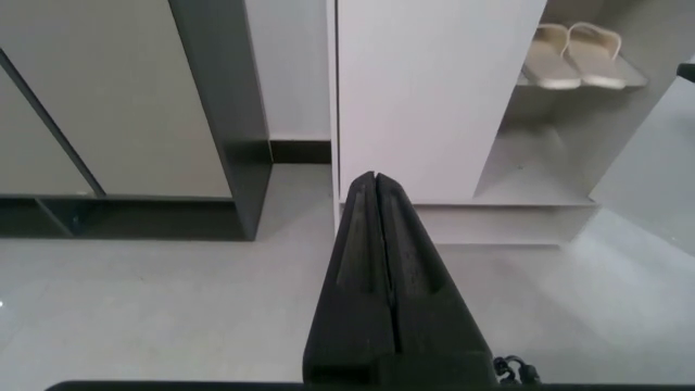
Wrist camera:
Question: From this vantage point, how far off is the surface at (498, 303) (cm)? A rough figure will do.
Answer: 76

